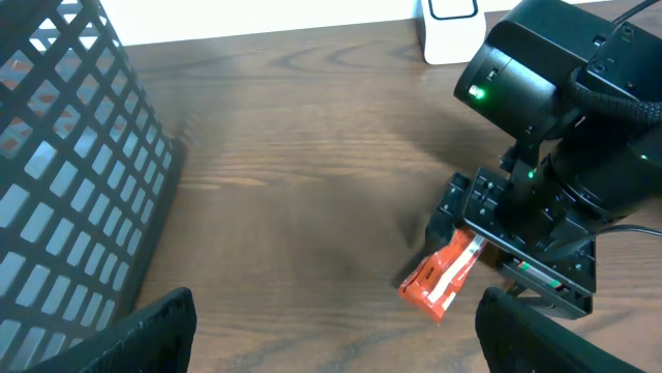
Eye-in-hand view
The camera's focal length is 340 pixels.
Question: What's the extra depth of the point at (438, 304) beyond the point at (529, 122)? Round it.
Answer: approx. 12 centimetres

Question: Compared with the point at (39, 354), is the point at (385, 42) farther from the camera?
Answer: yes

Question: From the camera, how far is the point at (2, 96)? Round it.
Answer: approx. 20 centimetres

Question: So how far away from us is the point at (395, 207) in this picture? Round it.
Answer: approx. 40 centimetres

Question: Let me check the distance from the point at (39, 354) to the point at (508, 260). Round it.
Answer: approx. 34 centimetres

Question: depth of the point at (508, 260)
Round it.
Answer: approx. 25 centimetres

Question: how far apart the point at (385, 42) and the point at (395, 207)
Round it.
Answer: approx. 32 centimetres

